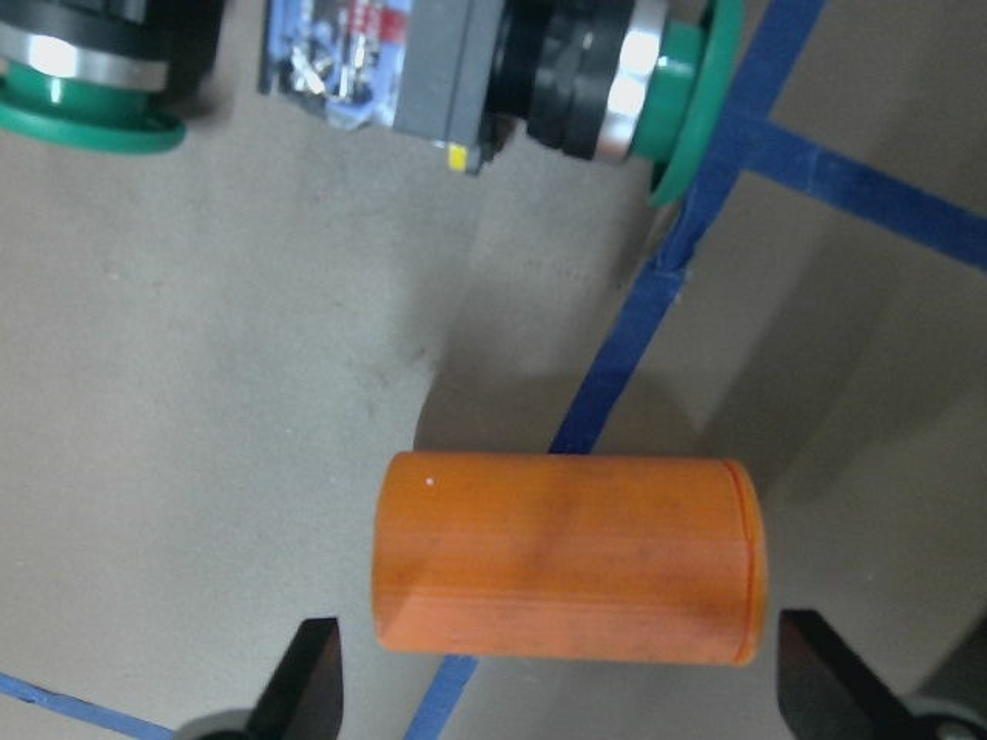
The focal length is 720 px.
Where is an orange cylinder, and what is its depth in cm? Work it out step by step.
Position in the image: (535, 555)
Opposite edges: (375, 551), (765, 564)
Apparent size = √((765 − 375)² + (564 − 551)²) = 390 px
True size ≈ 7.9 cm
Depth = focal length × true size ÷ apparent size = 720 × 7.9 ÷ 390 = 14.6 cm
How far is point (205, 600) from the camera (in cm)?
21.1
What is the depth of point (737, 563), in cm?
14.3
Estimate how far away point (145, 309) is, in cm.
17.4
